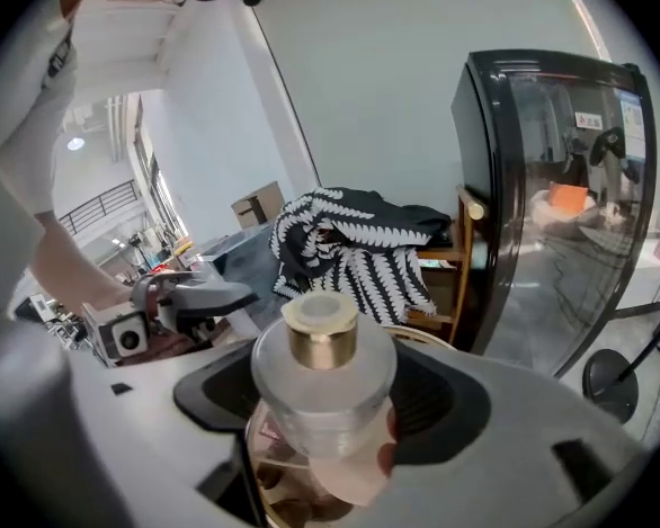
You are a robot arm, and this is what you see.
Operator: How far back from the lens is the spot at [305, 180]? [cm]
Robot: 95.1
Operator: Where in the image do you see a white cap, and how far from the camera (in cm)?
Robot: [320, 328], 7.0 cm
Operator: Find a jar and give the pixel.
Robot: [322, 392]
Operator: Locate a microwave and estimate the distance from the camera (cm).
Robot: no microwave in this image
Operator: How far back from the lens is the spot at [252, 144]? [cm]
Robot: 83.1
